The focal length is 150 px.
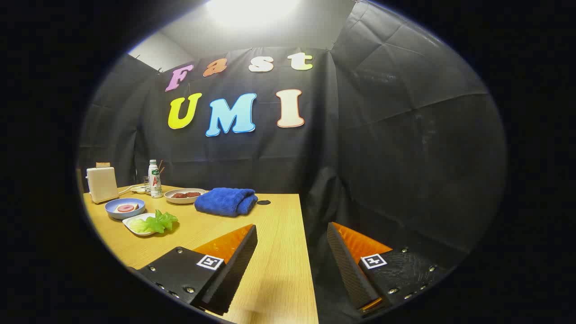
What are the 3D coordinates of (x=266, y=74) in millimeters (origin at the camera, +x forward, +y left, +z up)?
(601, 131, 547)

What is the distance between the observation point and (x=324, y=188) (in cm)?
65.7

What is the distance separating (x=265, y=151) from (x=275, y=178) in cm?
14.6

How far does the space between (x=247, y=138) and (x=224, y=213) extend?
41.6 centimetres

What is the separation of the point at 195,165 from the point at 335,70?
2.913 ft

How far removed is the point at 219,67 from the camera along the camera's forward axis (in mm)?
597

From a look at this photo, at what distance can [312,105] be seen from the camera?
0.63 meters

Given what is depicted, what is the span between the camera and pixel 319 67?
0.56 m

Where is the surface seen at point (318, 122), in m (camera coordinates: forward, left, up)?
(0.644, -0.120, 0.242)

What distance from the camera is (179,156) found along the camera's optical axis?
0.63 metres

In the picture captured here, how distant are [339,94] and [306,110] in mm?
186

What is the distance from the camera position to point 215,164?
2.110 feet

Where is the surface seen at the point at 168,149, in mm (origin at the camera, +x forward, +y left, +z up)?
(629, 719, 125)

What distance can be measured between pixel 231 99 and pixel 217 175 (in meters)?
0.44

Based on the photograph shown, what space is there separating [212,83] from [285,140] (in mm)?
596

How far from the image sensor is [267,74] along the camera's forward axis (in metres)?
0.60

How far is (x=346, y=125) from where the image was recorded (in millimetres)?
644

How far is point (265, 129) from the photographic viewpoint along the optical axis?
64.5 centimetres
